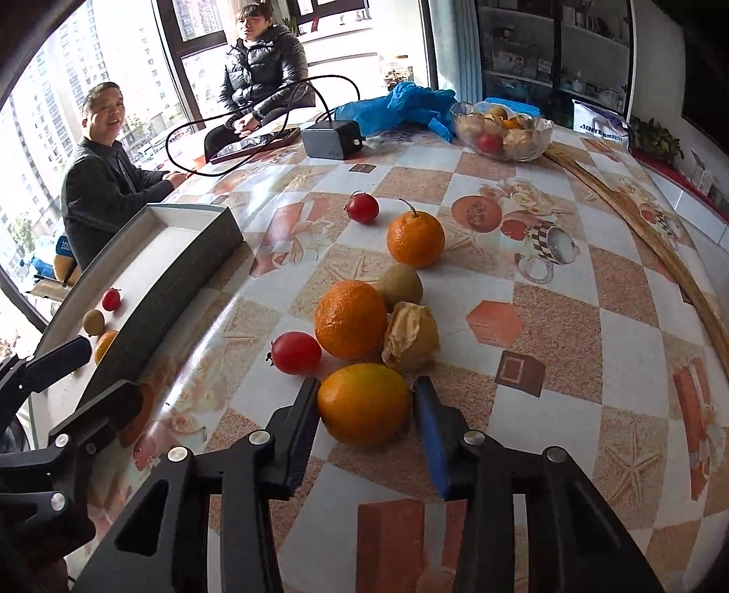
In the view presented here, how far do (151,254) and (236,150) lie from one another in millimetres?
261

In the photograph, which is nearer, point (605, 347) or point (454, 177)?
point (605, 347)

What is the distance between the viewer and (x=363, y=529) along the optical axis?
9.3 centimetres

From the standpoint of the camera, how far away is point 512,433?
0.107 metres

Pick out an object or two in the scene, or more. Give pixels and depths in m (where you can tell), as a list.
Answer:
- husked fruit [410, 338]: 0.118 m
- smooth orange [363, 404]: 0.100 m
- long wooden stick [638, 228]
- kiwi [401, 283]: 0.139 m
- phone [255, 144]: 0.386 m
- blue bag [401, 107]: 0.290 m

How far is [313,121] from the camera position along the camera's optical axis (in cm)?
43.6

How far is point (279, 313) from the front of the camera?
0.167 m

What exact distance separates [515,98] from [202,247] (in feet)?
5.935

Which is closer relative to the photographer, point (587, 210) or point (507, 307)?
point (507, 307)

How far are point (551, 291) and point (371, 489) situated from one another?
0.149 meters

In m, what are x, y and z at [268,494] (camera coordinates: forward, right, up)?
(0.063, -0.028, -0.051)

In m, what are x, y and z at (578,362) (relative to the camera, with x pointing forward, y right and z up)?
(0.119, 0.114, -0.027)

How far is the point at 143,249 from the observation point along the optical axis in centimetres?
25.9

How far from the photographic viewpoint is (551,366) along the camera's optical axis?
0.121 meters

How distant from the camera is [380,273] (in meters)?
0.175

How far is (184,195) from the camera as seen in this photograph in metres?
0.333

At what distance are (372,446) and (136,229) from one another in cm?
37.8

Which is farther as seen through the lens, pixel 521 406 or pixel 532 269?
pixel 532 269
